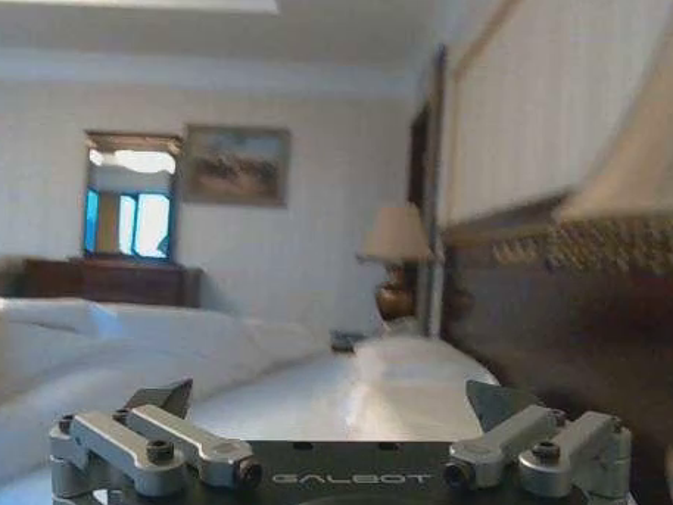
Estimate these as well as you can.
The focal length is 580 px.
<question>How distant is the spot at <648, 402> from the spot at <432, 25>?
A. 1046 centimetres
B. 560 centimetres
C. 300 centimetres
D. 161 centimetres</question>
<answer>C.</answer>
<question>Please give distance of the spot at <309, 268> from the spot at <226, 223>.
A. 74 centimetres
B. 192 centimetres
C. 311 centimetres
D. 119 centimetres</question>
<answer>A.</answer>
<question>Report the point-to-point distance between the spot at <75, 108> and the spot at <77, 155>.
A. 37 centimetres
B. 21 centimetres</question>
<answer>A.</answer>
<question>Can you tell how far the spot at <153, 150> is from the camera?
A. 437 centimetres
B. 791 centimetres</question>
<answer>A.</answer>
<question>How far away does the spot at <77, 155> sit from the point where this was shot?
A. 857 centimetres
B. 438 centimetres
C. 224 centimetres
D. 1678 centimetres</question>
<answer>B.</answer>
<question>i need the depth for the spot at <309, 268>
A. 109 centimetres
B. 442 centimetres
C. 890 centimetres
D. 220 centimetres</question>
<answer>B.</answer>
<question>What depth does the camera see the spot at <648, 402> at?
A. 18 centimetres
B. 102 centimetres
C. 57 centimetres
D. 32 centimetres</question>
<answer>B.</answer>
